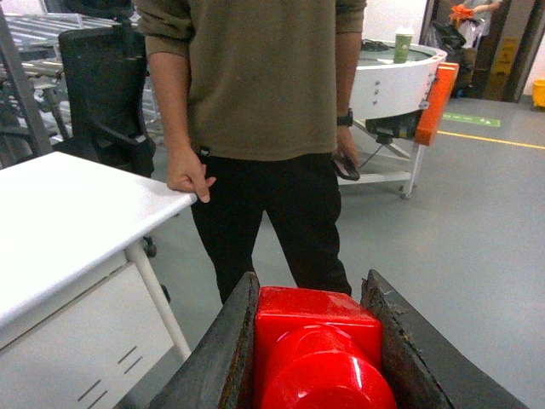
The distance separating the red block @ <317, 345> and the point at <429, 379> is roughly 0.9 inches.
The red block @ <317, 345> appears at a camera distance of 2.9 inches.
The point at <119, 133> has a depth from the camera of 57.4 inches.
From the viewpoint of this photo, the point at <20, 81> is 41.7 inches away.
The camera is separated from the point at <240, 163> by 30.6 inches.
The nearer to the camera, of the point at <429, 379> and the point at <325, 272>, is the point at <429, 379>.
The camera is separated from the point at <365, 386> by 2.5 inches.
